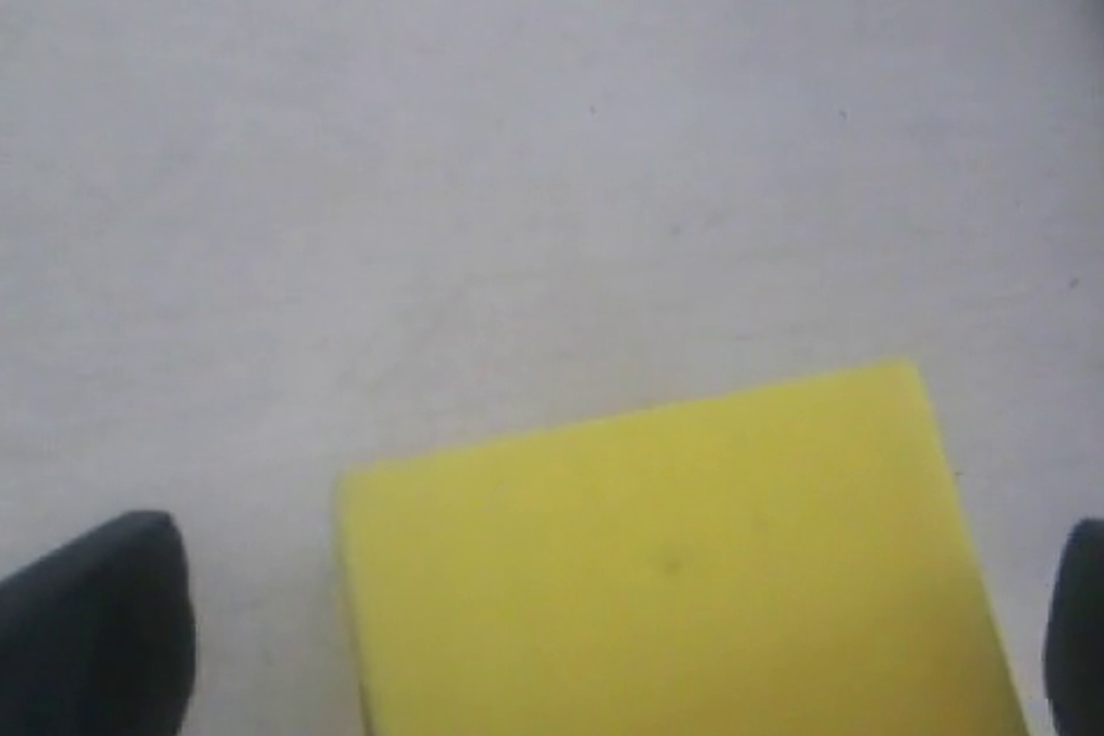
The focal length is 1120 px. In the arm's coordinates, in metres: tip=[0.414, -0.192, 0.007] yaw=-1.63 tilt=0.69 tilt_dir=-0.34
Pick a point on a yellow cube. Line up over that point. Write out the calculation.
Yellow cube: at (690, 697)
Where the gripper would land: (638, 612)
Offset right in the image ≈ 0.001 m
Offset up in the image ≈ -0.009 m
Image right, in the arm's axes = (cos(yaw), sin(yaw)) = (cos(-1.63), sin(-1.63)) = (-0.059, -0.998)
Image up, in the arm's axes = (-sin(yaw), cos(yaw)) = (0.998, -0.059)
Move = offset right × image right + offset up × image up = 0.001 × (-0.059, -0.998) + (-0.009) × (0.998, -0.059) = (-0.009, 0.000) m
New position = tip + move = (0.414, -0.192) + (-0.009, 0.000) = (0.405, -0.192) m
Length of the move = √((-0.009)² + 0.000²) = 0.009 m
Lined up before the move (within 0.02 m)? 0.009 < 0.02, so yes
